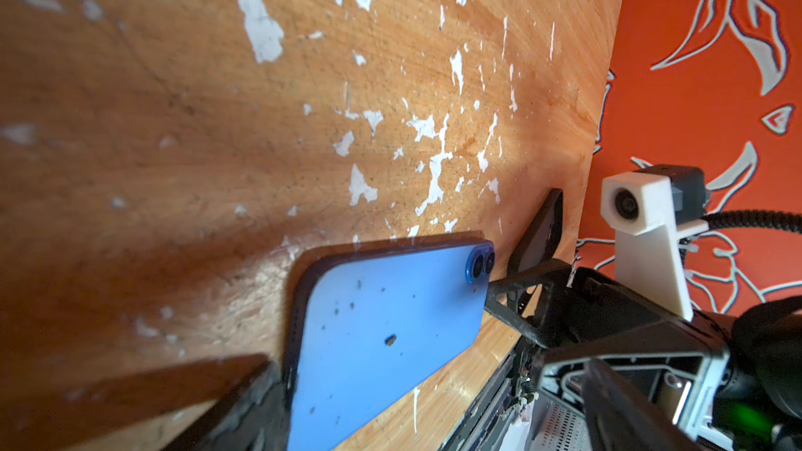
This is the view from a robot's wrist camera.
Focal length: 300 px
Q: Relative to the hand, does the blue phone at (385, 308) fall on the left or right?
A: Left
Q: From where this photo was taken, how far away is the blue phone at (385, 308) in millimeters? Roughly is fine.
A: 125 millimetres
